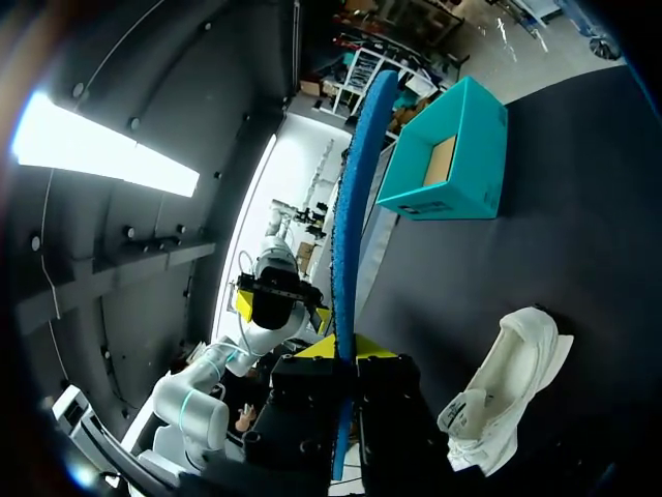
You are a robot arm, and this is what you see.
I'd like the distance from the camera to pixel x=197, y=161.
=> about 292.9 centimetres
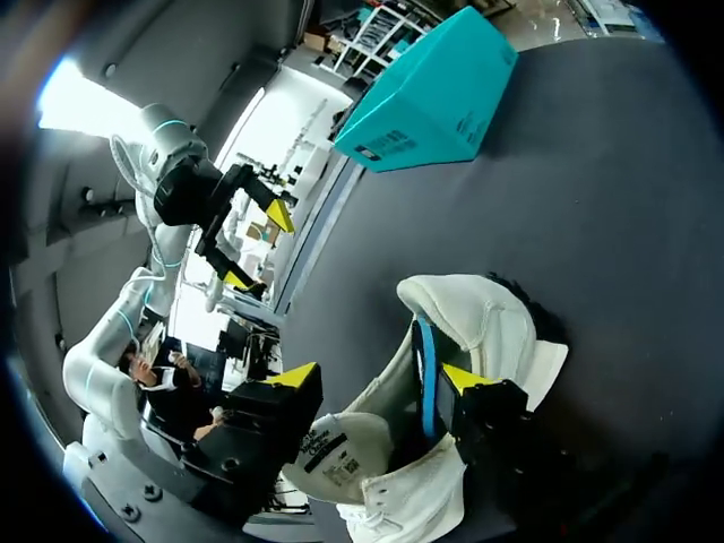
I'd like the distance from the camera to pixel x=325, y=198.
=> about 110.9 centimetres
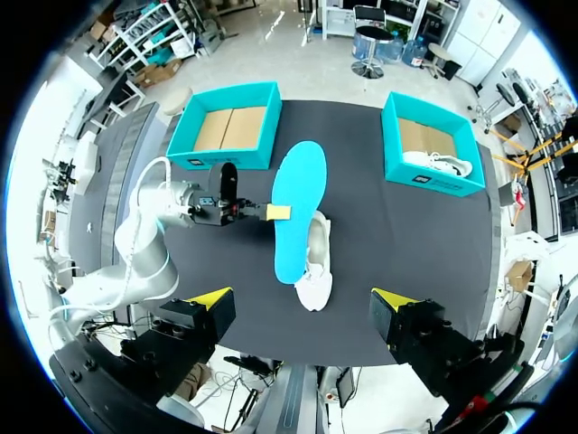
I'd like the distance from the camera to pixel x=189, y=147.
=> about 63.3 centimetres
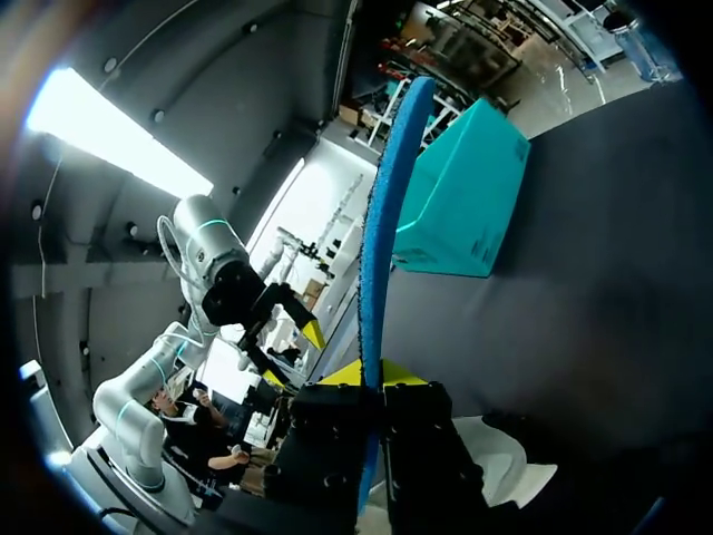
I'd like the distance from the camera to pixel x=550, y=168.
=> about 26.2 centimetres
